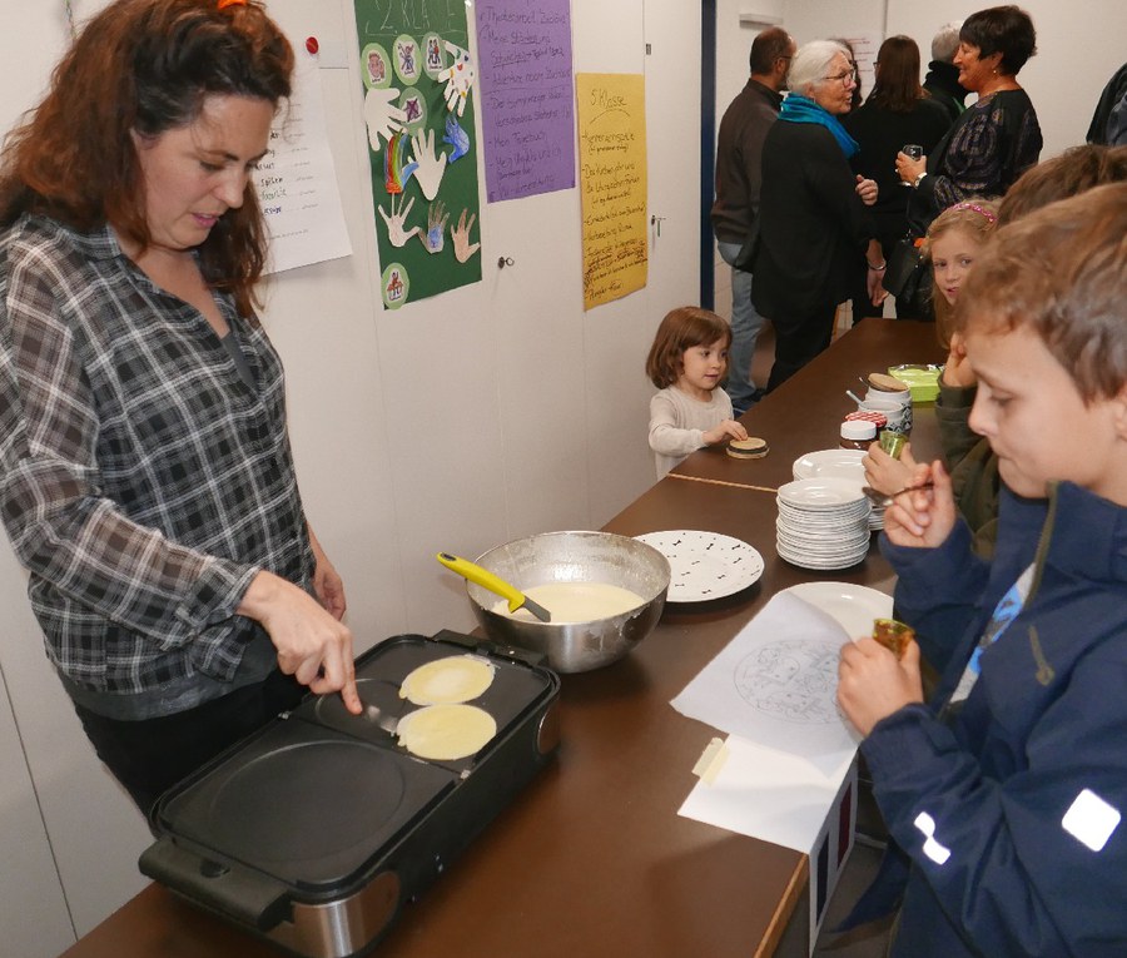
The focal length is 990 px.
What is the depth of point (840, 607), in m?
1.500
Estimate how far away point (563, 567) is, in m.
1.438
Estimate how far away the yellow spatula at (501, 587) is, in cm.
130.4
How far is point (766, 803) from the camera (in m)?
1.106
